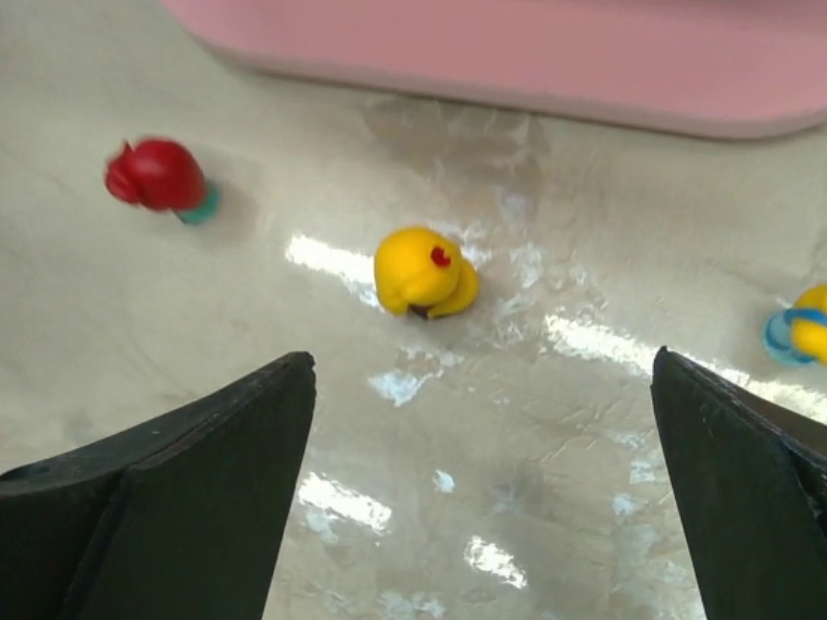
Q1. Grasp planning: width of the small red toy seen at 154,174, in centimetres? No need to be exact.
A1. Around 3 centimetres

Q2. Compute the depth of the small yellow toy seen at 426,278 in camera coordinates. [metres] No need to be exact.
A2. Around 0.22 metres

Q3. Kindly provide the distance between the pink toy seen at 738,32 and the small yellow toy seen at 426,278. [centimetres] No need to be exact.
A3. Around 17 centimetres

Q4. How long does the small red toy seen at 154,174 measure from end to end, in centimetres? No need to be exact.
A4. Around 5 centimetres

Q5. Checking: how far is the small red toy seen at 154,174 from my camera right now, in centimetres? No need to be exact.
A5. Around 26 centimetres

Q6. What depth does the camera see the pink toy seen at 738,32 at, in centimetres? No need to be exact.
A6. Around 25 centimetres

